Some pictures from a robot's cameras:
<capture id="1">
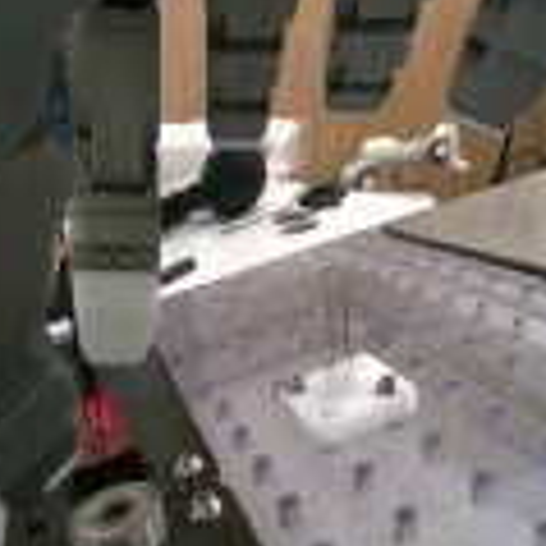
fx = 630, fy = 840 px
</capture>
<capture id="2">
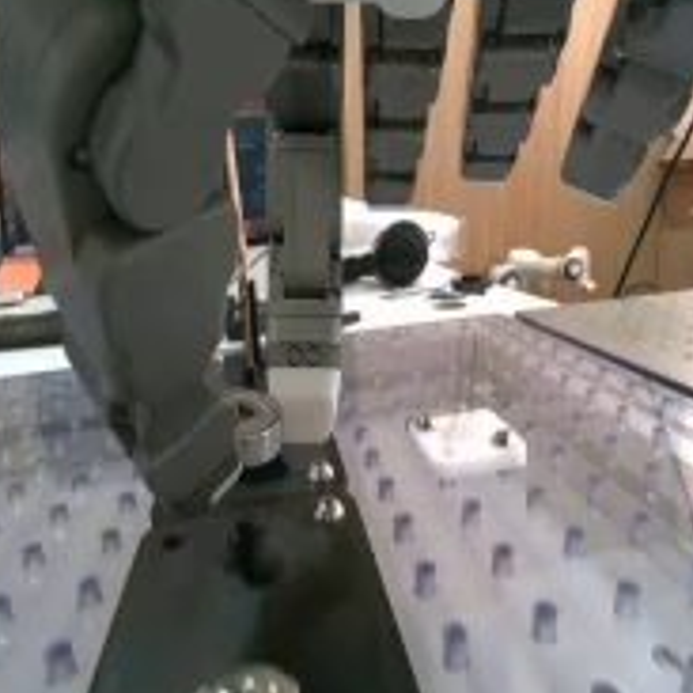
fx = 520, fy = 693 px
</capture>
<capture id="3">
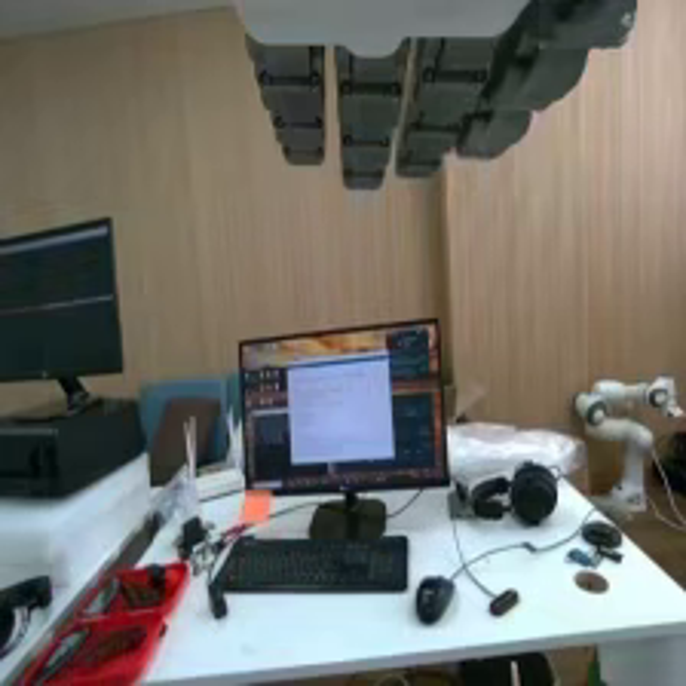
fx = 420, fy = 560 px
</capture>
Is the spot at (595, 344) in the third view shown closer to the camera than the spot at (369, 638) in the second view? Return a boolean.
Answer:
False
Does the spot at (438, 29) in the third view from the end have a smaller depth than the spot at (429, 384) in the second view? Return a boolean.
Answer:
False
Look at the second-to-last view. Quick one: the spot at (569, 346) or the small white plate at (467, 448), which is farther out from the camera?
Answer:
The spot at (569, 346).
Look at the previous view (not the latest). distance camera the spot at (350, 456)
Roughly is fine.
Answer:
~0.24 m.
